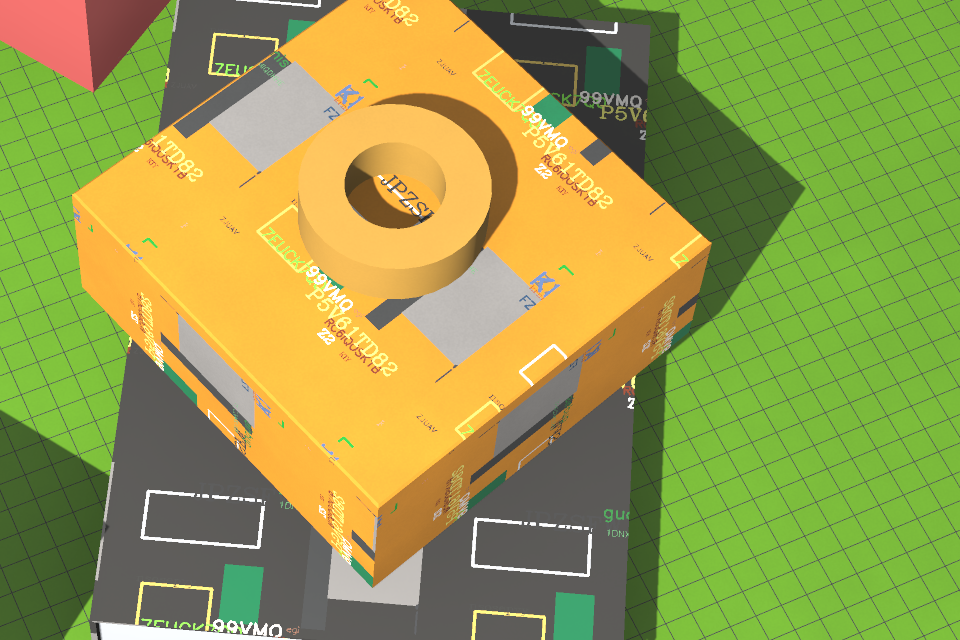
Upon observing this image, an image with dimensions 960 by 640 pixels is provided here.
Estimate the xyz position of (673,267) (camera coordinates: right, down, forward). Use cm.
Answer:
(6.2, -1.7, 93.4)

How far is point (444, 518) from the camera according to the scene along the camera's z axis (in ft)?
3.089

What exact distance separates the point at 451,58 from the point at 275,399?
140mm

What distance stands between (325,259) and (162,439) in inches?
3.61

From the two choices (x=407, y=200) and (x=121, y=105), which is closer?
(x=407, y=200)

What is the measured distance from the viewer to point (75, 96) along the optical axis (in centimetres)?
105.7

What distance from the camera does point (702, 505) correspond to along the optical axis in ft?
3.257

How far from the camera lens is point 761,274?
1.039m

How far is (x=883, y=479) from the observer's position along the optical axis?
1.002m

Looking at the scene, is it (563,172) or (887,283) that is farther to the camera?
(887,283)

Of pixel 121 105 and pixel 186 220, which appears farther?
pixel 121 105

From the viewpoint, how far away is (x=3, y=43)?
3.498 ft

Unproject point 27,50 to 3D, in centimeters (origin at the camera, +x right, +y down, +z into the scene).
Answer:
(-16.4, -9.8, 106.1)

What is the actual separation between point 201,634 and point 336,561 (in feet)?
0.161

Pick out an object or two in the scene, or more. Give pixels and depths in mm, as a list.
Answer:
- box [359, 367]: 909 mm

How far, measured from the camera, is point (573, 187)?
3.105 feet

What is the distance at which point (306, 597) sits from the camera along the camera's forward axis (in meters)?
0.936

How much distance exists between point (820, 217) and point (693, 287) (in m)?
0.109
